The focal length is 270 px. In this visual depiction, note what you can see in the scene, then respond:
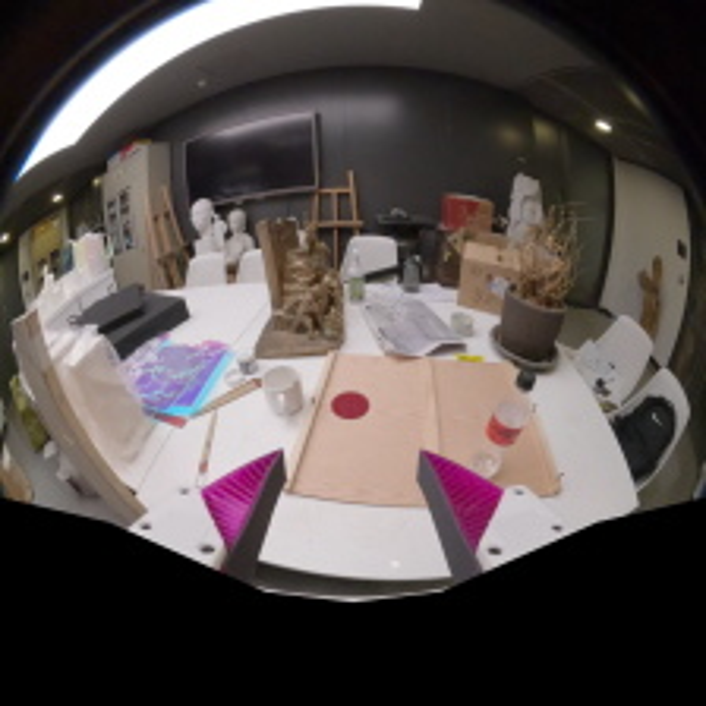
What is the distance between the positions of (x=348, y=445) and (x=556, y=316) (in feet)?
2.20

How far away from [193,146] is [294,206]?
1450 mm

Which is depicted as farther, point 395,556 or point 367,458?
point 367,458

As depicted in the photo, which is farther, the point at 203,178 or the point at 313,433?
the point at 203,178

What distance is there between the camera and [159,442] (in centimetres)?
51.8

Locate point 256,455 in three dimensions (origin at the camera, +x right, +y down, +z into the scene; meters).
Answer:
(-0.204, 0.217, 0.521)

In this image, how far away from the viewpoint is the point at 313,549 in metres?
0.36

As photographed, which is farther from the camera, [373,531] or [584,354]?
[584,354]

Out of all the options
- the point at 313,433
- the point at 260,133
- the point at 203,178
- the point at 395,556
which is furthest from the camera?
the point at 203,178

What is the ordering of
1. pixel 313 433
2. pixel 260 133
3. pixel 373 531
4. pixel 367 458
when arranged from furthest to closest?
pixel 260 133, pixel 313 433, pixel 367 458, pixel 373 531

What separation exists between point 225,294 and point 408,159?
2.09 metres

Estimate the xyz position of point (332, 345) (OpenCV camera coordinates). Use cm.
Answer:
(-6.5, -1.9, 80.9)

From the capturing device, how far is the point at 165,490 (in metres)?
0.42

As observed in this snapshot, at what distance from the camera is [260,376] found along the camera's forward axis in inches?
29.05

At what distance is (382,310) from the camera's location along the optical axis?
104.8 centimetres

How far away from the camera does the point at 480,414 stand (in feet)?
1.96

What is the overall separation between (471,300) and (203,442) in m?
1.08

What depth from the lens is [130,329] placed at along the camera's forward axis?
79.9cm

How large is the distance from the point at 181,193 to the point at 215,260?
146.7 cm

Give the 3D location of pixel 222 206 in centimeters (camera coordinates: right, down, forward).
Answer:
(-140.6, -153.8, 237.4)

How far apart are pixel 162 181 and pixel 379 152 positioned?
2348 mm

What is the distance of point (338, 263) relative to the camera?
2736 millimetres

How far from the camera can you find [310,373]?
2.463ft
